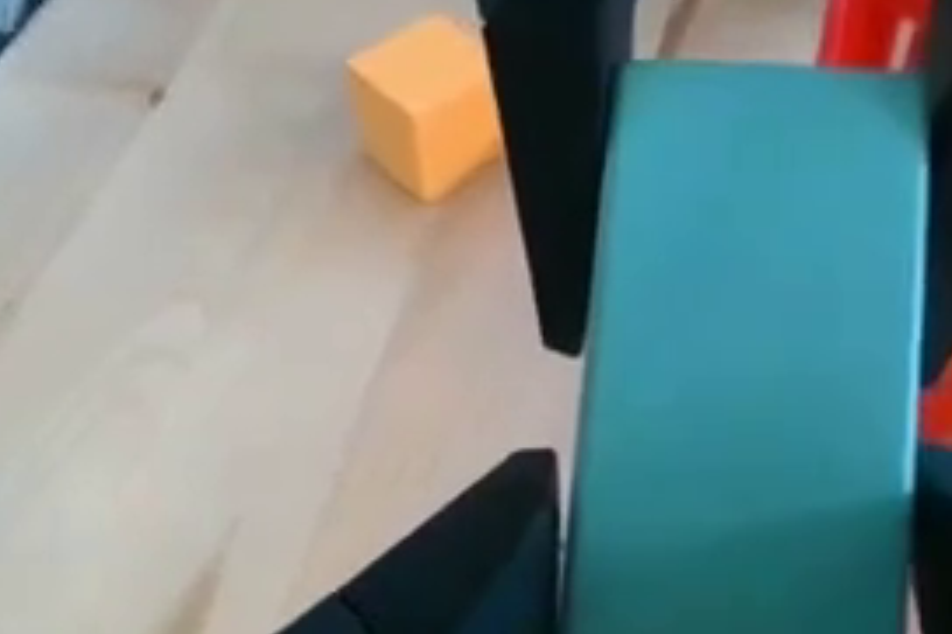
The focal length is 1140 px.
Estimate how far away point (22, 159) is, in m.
0.299
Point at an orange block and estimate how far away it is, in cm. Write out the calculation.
Position in the image: (425, 110)
Opposite edges: (406, 26), (447, 193)
Apparent span = sqrt((447 - 406)**2 + (193 - 26)**2) = 172 px
True span ~ 4.4 cm
Distance = focal length * true span / apparent span = 1140 * 4.4 / 172 = 29.2 cm
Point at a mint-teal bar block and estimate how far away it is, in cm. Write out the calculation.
Position in the image: (750, 348)
Opposite edges: (583, 403), (914, 427)
Apparent span = sqrt((914 - 583)**2 + (427 - 403)**2) = 332 px
True span ~ 2.7 cm
Distance = focal length * true span / apparent span = 1140 * 2.7 / 332 = 9.3 cm
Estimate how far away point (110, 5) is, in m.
0.341
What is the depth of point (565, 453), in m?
0.249
